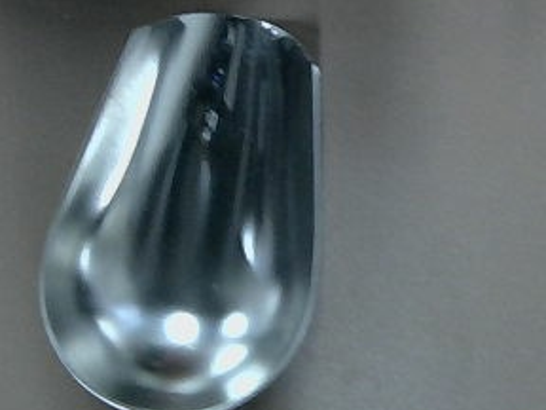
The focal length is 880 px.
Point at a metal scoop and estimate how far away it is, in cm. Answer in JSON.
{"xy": [179, 266], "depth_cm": 31.8}
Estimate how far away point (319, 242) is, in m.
0.341
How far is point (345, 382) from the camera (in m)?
0.354
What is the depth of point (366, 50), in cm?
33.9
